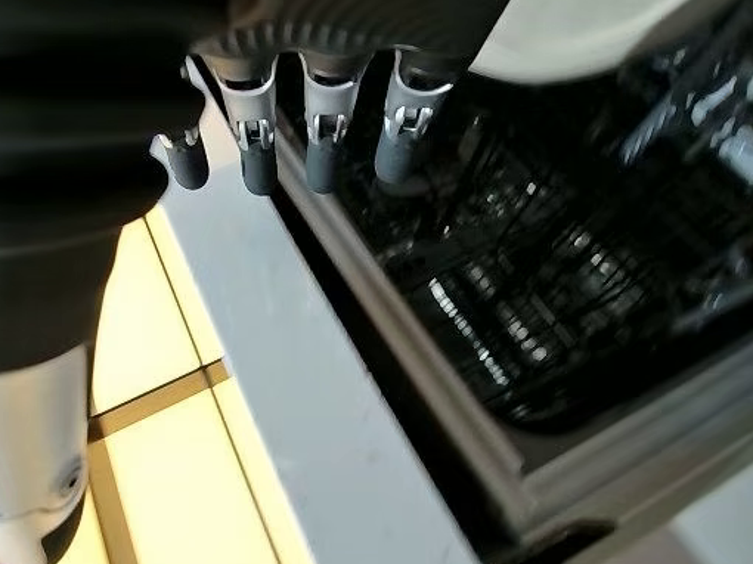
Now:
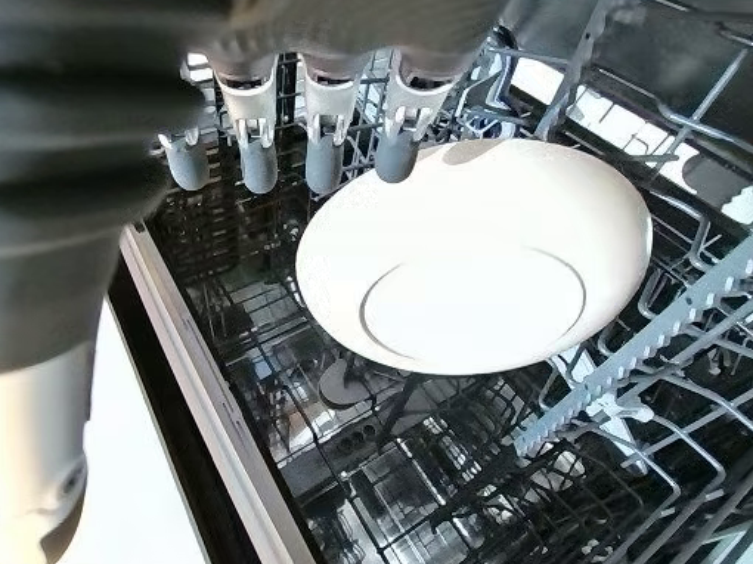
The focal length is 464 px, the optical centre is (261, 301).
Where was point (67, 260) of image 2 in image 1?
on the gripper
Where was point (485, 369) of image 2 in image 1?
[596, 64]
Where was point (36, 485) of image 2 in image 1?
on the gripper
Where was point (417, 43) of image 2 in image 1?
on the gripper
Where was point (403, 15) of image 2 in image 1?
on the gripper
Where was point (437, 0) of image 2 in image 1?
on the gripper
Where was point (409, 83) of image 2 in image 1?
on the gripper
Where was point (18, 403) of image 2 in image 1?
on the gripper
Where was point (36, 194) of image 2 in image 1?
on the gripper
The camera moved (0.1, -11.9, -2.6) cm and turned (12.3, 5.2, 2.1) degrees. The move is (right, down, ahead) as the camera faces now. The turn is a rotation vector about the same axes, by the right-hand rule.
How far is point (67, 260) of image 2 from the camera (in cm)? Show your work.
Same point in image 1: it moves with the camera, so can't triangulate
Depth by eye ≈ 5.1 cm
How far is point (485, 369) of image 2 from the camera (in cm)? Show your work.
Same point in image 1: (596, 64)
Lens distortion: small
With the camera's turn undone = (596, 64) rotated by (-12.3, -5.2, -2.1) degrees = (507, 178)
Disparity in y = 178 - 369 = -191 px
Pixels from centre = 178 - 301 = -123 px
Depth = (focal length * move down - pixels from centre * move ahead) / disparity = (464 * (-11.9) - (-123) * (-2.6)) / (-191) = (-5521.6 - 319.8) / (-191) = -5841.4 / (-191) = 30.6 cm
